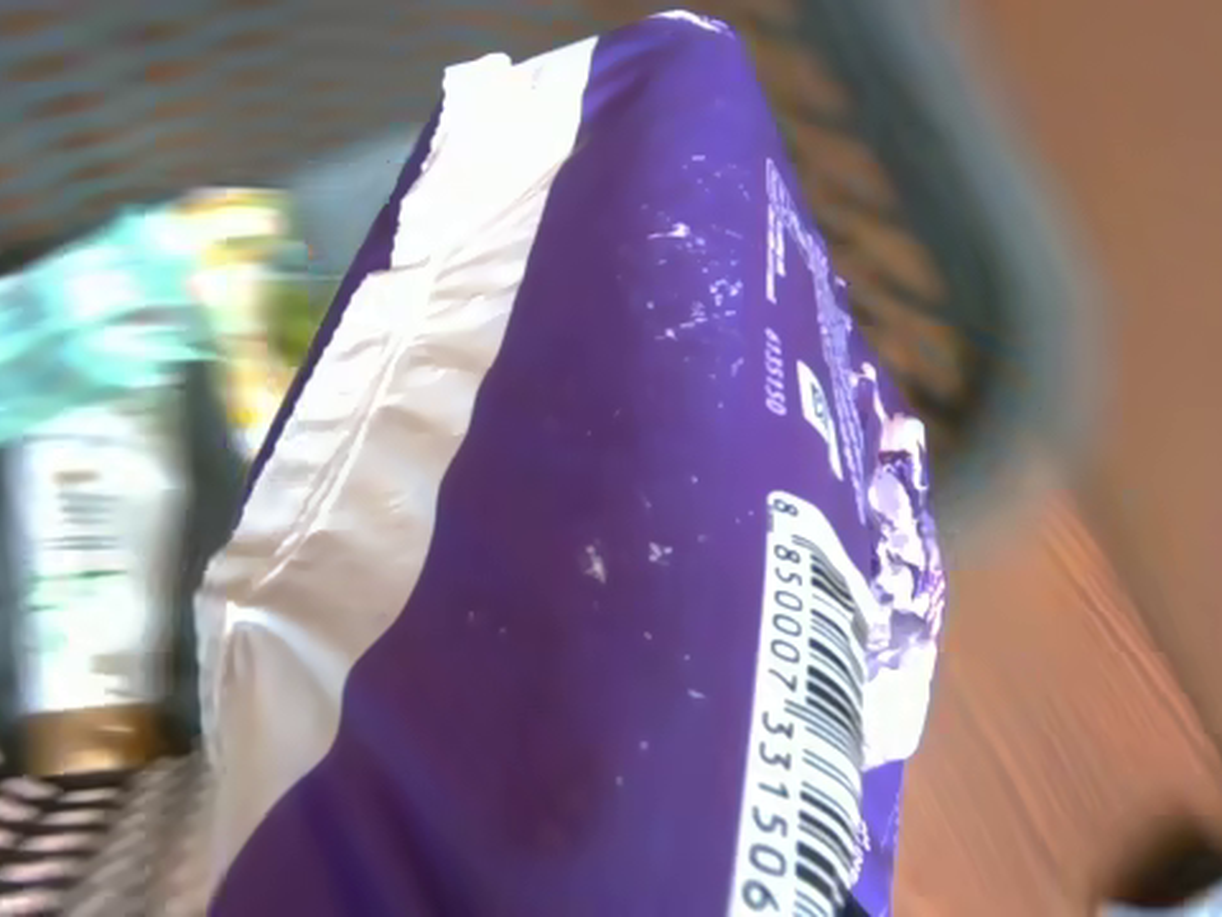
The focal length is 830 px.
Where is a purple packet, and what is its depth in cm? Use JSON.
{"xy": [640, 510], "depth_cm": 8.6}
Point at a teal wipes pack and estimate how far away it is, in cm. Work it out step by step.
Pixel: (19, 347)
Edge pixels: (17, 275), (68, 408)
Apparent size = √((68 − 17)² + (408 − 275)²) = 142 px
Physical size ≈ 6.4 cm
Depth = focal length × physical size ÷ apparent size = 830 × 6.4 ÷ 142 = 37.4 cm
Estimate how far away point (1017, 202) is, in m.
0.548
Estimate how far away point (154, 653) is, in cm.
37.3
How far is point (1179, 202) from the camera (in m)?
0.466
